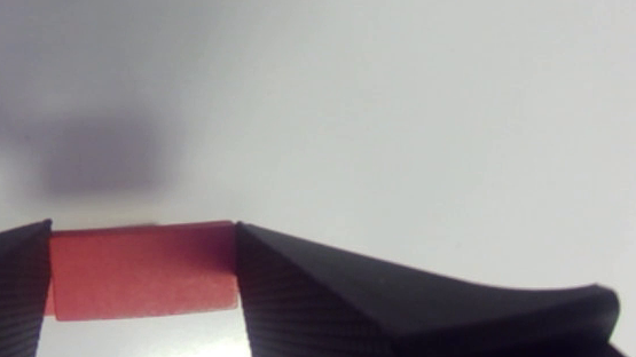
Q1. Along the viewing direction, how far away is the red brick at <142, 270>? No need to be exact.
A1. around 14 cm

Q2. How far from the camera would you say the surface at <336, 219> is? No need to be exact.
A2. around 17 cm

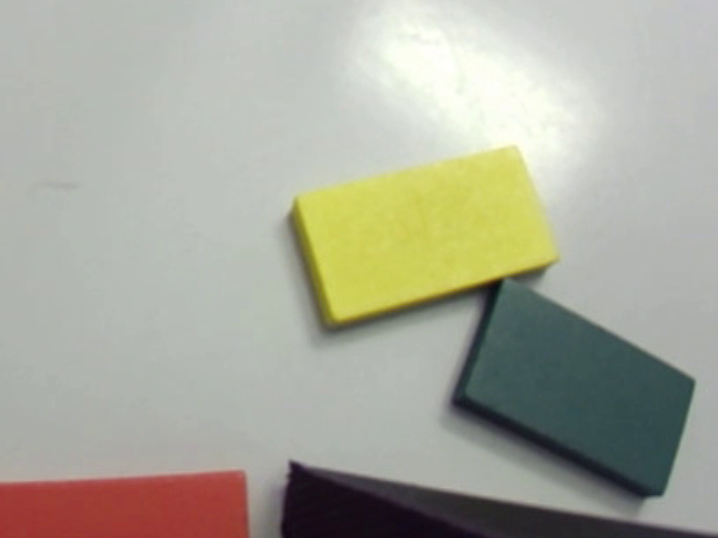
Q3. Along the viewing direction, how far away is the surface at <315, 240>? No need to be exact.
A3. around 12 cm

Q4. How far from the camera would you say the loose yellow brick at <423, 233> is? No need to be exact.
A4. around 13 cm

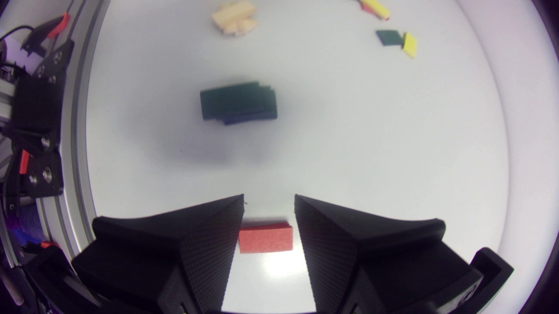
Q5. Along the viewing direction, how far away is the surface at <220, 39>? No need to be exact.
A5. around 16 cm

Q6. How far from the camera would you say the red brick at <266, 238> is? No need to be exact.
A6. around 15 cm

